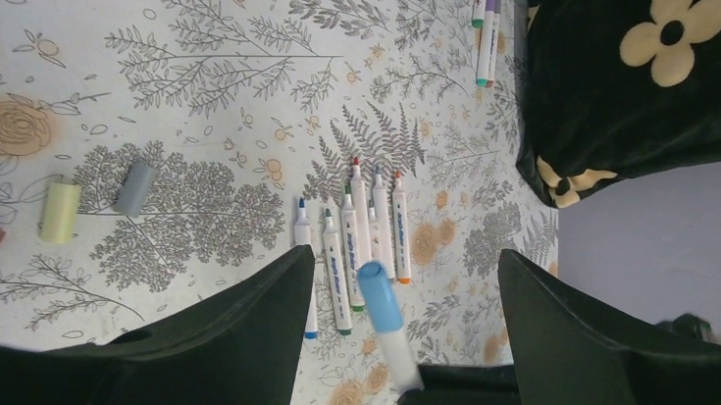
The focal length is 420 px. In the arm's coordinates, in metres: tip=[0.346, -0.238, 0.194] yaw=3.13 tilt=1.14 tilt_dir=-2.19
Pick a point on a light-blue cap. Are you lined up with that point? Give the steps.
Light-blue cap: pixel (376, 287)
Going straight down, the gripper lands at: (184, 224)
Error right in the image ≈ 0.003 m
Error up in the image ≈ -0.015 m
Image right, in the arm's axes = (cos(yaw), sin(yaw)) = (cos(3.13), sin(3.13)) = (-1.000, 0.012)
Image up, in the arm's axes = (-sin(yaw), cos(yaw)) = (-0.012, -1.000)
Move = error right · image right + error up · image up = 0.003 · (-1.000, 0.012) + (-0.015) · (-0.012, -1.000) = (-0.003, 0.015) m
New position = tip + move = (0.346, -0.238) + (-0.003, 0.015) = (0.343, -0.223) m
Length of the move = √((-0.003)² + 0.015²) = 0.015 m
Lined up (within 0.02 m)? 0.015 < 0.02, so yes
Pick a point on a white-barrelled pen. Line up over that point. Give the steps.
White-barrelled pen: pixel (330, 233)
Going straight down, the gripper lands at: (184, 224)
Error right in the image ≈ 0.109 m
Error up in the image ≈ -0.014 m
Image right, in the arm's axes = (cos(yaw), sin(yaw)) = (cos(3.13), sin(3.13)) = (-1.000, 0.012)
Image up, in the arm's axes = (-sin(yaw), cos(yaw)) = (-0.012, -1.000)
Move = error right · image right + error up · image up = 0.109 · (-1.000, 0.012) + (-0.014) · (-0.012, -1.000) = (-0.109, 0.015) m
New position = tip + move = (0.346, -0.238) + (-0.109, 0.015) = (0.237, -0.223) m
Length of the move = √((-0.109)² + 0.015²) = 0.110 m
Lined up already (within 0.02 m)? 0.110 ≥ 0.02, so no
